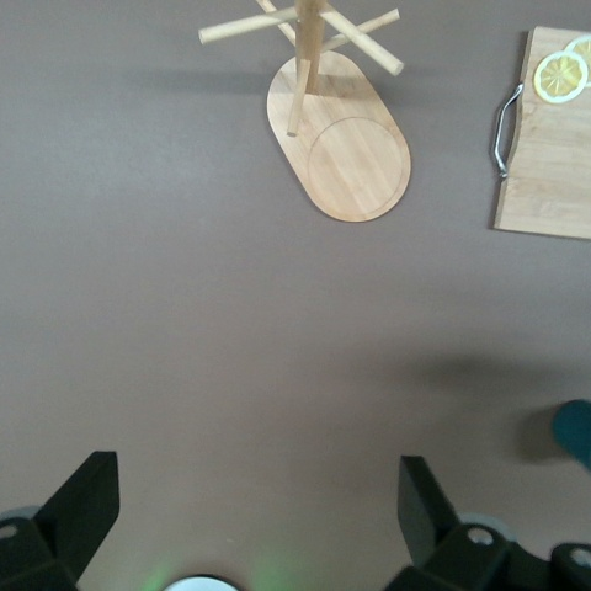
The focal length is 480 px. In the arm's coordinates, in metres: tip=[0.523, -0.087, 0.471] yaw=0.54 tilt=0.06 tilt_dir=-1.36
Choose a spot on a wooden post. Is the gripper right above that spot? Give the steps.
Wooden post: at (312, 31)
Going straight down, the gripper lands at: (288, 296)
Gap right in the image ≈ 0.030 m
Gap up in the image ≈ 0.247 m
Image right, in the arm's axes = (cos(yaw), sin(yaw)) = (cos(0.54), sin(0.54)) = (0.858, 0.514)
Image up, in the arm's axes = (-sin(yaw), cos(yaw)) = (-0.514, 0.858)
Move = gap right × image right + gap up × image up = 0.030 × (0.858, 0.514) + 0.247 × (-0.514, 0.858) = (-0.101, 0.227) m
New position = tip + move = (0.523, -0.087) + (-0.101, 0.227) = (0.422, 0.140) m
Distance to move = √((-0.101)² + 0.227²) = 0.248 m
Lined up (within 0.02 m)? 0.248 ≥ 0.02, so no
